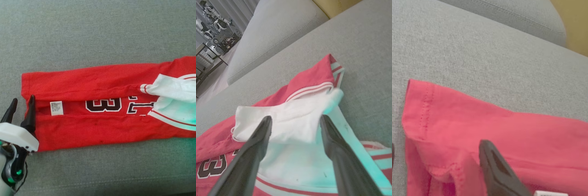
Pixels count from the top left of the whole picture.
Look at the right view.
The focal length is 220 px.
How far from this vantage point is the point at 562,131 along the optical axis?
0.191m

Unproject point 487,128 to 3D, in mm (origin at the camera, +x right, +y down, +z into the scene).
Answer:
(-2, 22, 157)

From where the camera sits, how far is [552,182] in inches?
5.61

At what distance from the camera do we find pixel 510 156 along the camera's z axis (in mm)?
148

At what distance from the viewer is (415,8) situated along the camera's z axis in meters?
0.264

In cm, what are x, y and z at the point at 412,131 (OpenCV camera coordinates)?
(-4.5, 1.9, 12.4)

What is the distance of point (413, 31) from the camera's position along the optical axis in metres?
0.219

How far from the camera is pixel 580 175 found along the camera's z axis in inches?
6.20

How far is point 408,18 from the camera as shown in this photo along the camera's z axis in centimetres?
23.5

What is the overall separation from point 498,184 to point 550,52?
0.315 meters

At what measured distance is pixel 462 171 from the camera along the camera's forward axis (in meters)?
0.096

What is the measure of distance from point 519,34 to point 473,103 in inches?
9.27

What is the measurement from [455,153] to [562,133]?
0.112m

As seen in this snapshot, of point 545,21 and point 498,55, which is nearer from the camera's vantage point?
point 498,55

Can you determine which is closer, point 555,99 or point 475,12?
point 555,99

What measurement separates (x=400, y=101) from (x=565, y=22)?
0.717m

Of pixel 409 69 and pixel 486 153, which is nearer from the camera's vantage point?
pixel 486 153
